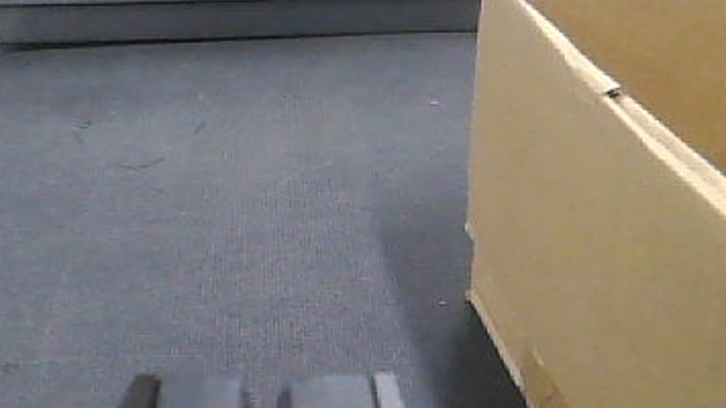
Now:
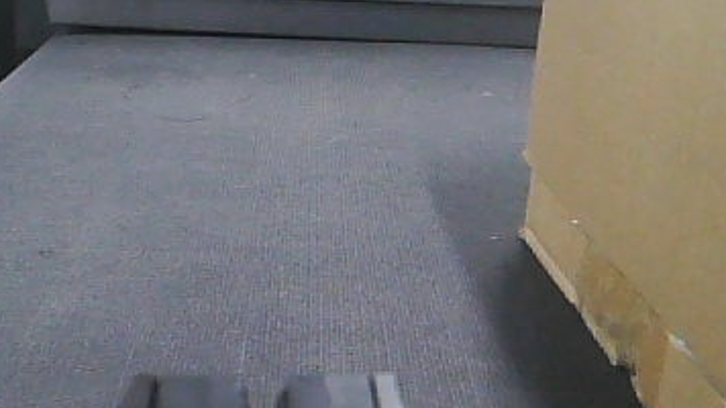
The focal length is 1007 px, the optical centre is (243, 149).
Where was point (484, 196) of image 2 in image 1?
[432, 247]
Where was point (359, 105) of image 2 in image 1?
[308, 131]
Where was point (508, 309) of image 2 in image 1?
[457, 397]
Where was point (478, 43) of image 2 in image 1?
[422, 33]
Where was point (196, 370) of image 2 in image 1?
out of view
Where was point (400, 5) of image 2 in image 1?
out of view
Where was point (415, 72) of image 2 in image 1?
[361, 79]
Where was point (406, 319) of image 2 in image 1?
out of view
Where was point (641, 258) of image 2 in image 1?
[573, 381]
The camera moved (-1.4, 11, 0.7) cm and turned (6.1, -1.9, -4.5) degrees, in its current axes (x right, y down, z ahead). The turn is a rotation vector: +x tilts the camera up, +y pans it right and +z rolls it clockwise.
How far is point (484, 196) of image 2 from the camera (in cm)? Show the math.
Match in image 1: (432, 247)
Lens distortion: small
With the camera's turn undone = (432, 247) rotated by (-6.1, 1.9, 4.5) degrees = (458, 374)
Disparity in y = 374 − 196 = 178 px
Pixels from centre = 374 − 149 = 225 px
Depth = (focal length × move down − pixels from centre × move ahead) / disparity = (1007 × 11 − 225 × 0.7) / 178 = (11077 − 157.5) / 178 = 10919.5 / 178 = 61.3 cm
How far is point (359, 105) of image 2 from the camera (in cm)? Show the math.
Match in image 1: (308, 131)
Lens distortion: small
With the camera's turn undone = (308, 131) rotated by (-6.1, 1.9, 4.5) degrees = (339, 245)
Disparity in y = 245 − 105 = 140 px
Pixels from centre = 245 − 149 = 96 px
Depth = (focal length × move down − pixels from centre × move ahead) / disparity = (1007 × 11 − 96 × 0.7) / 140 = (11077 − 67.2) / 140 = 11009.8 / 140 = 78.6 cm
